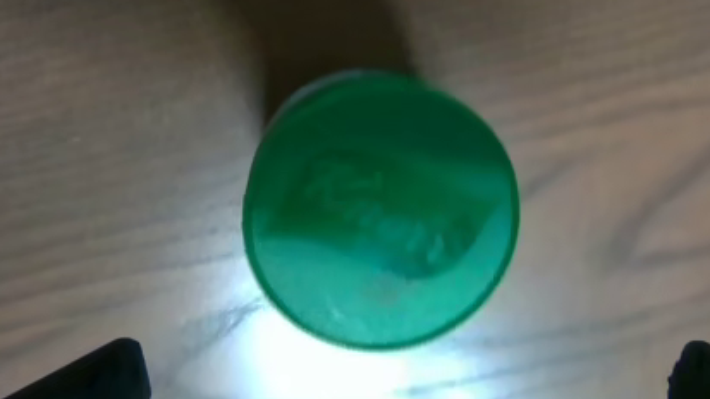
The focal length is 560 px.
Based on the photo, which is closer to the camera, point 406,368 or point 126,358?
point 126,358

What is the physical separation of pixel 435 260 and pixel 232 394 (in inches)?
5.17

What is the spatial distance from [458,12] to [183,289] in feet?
0.469

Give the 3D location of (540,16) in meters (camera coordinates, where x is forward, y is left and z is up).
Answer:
(0.201, -0.070, 0.069)

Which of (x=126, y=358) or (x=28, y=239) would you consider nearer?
(x=126, y=358)

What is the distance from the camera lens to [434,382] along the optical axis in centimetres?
23.3

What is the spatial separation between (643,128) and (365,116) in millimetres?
147

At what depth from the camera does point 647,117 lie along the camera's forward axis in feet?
0.703

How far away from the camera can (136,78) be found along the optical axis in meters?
0.194

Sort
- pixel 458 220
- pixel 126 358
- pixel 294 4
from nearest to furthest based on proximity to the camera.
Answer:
pixel 126 358 → pixel 458 220 → pixel 294 4

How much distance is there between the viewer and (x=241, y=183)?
20.5 centimetres

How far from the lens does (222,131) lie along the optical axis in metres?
0.200

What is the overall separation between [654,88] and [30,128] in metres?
0.229

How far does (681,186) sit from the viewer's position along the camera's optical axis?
0.732 feet

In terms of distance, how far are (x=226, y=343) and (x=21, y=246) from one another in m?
0.078

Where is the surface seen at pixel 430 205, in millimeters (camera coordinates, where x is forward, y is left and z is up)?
(126, -17, -1)

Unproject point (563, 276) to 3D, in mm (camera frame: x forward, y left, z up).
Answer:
(227, -87, -32)

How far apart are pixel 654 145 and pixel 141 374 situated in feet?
0.668

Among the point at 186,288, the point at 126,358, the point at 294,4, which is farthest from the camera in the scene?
the point at 186,288

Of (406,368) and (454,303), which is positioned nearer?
(454,303)

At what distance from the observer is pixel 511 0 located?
199mm

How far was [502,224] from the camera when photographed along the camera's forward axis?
12.9 cm

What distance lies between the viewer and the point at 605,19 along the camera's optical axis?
0.668 feet
